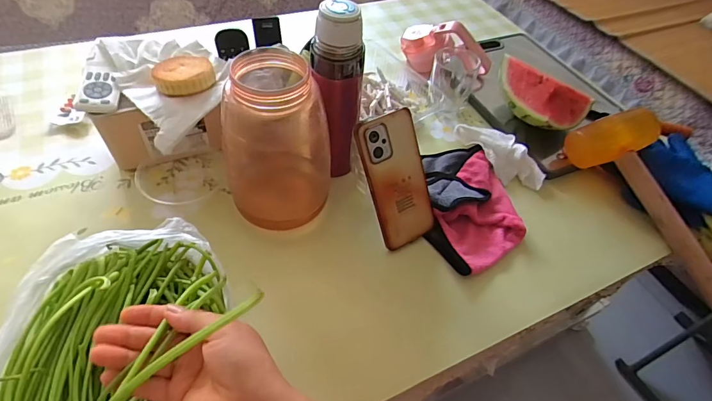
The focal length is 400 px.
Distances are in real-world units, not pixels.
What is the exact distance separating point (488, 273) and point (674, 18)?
3.544 feet

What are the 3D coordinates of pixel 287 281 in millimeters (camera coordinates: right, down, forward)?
(-87, 103, 508)

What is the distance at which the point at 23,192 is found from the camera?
1.716 ft

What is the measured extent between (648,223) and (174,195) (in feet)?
2.217

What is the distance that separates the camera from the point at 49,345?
0.360 meters

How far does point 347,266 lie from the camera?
51.2 centimetres

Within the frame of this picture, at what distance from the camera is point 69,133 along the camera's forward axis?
596 millimetres

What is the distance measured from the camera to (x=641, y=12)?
3.537ft

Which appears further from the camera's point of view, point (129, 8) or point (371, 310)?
point (129, 8)

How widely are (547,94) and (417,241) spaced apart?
31.2cm

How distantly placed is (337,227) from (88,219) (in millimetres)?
312

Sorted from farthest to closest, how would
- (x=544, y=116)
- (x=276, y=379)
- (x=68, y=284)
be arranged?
(x=544, y=116), (x=68, y=284), (x=276, y=379)

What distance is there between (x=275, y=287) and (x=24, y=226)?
31.3cm

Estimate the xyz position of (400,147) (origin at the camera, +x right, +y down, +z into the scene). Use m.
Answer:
(0.053, -0.063, 0.474)

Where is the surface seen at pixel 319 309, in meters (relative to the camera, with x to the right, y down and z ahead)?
(-0.044, 0.134, 0.492)

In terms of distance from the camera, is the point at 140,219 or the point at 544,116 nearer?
the point at 140,219

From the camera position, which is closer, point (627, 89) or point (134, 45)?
point (134, 45)

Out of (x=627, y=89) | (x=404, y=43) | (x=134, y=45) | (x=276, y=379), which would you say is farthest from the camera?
(x=627, y=89)

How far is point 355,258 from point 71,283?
30.6 centimetres

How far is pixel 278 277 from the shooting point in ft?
1.669

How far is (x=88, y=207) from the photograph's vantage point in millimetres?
514

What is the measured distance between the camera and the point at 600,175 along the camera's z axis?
61.2cm

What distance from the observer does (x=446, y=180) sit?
1.885ft
